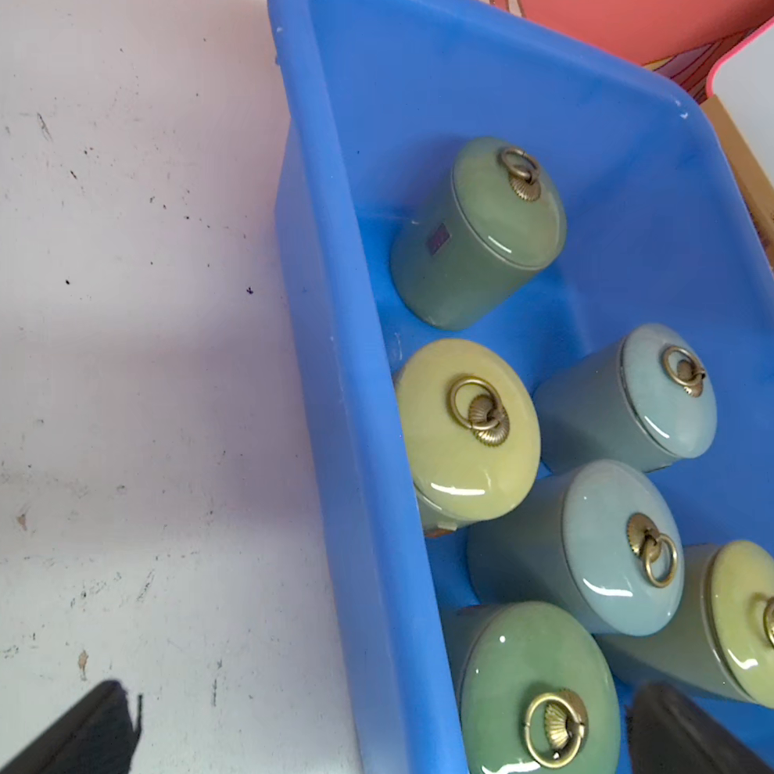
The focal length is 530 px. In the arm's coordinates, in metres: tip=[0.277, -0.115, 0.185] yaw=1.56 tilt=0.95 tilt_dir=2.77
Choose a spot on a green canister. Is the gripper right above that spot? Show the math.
Green canister: at (483, 235)
Going straight down, the gripper lands at: (213, 677)
Offset right in the image ~ 0.103 m
Offset up in the image ~ 0.204 m
Image right, in the arm's axes = (cos(yaw), sin(yaw)) = (cos(1.56), sin(1.56)) = (0.011, 1.000)
Image up, in the arm's axes = (-sin(yaw), cos(yaw)) = (-1.000, 0.011)
Move = offset right * image right + offset up * image up = 0.103 * (0.011, 1.000) + 0.204 * (-1.000, 0.011) = (-0.203, 0.105) m
New position = tip + move = (0.277, -0.115) + (-0.203, 0.105) = (0.074, -0.010) m
Distance to move = sqrt((-0.203)**2 + 0.105**2) = 0.229 m
Lined up (within 0.02 m)? 0.229 >= 0.02, so no
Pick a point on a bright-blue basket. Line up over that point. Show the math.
Bright-blue basket: at (415, 69)
Going straight down, the gripper lands at: (213, 677)
Offset right in the image ~ 0.054 m
Offset up in the image ~ 0.277 m
Image right, in the arm's axes = (cos(yaw), sin(yaw)) = (cos(1.56), sin(1.56)) = (0.011, 1.000)
Image up, in the arm's axes = (-sin(yaw), cos(yaw)) = (-1.000, 0.011)
Move = offset right * image right + offset up * image up = 0.054 * (0.011, 1.000) + 0.277 * (-1.000, 0.011) = (-0.276, 0.057) m
New position = tip + move = (0.277, -0.115) + (-0.276, 0.057) = (0.001, -0.058) m
Distance to move = sqrt((-0.276)**2 + 0.057**2) = 0.282 m
Lined up already (within 0.02 m)? 0.282 >= 0.02, so no
